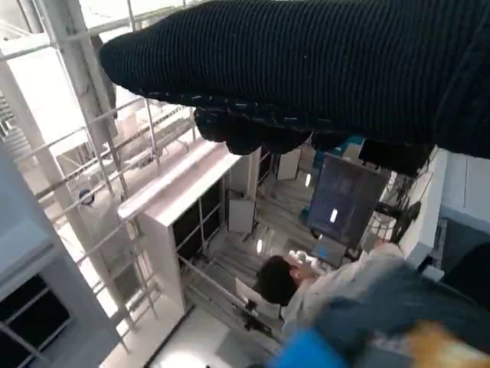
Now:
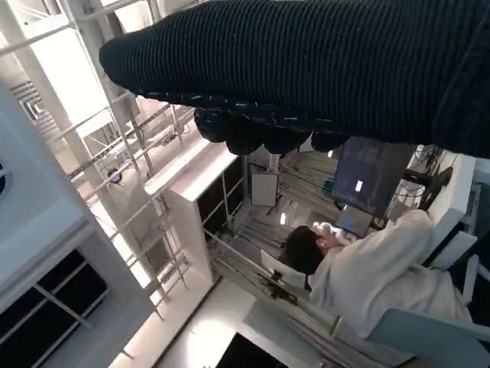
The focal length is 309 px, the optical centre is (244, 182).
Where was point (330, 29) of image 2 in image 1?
on the gripper
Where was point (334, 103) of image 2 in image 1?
on the gripper
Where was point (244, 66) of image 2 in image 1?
on the gripper
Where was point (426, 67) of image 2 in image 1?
on the gripper
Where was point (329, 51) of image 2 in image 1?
on the gripper
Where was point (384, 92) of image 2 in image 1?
on the gripper
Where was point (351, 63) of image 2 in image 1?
on the gripper
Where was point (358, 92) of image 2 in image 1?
on the gripper
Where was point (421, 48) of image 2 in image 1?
on the gripper
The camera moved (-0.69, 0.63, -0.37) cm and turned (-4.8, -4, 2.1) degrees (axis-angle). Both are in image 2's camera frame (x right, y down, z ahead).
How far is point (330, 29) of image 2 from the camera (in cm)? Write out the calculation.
In image 1: it moves with the camera, so can't triangulate
Depth: about 6.1 cm
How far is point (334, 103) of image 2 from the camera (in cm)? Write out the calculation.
In image 1: it moves with the camera, so can't triangulate
Depth: about 6.5 cm
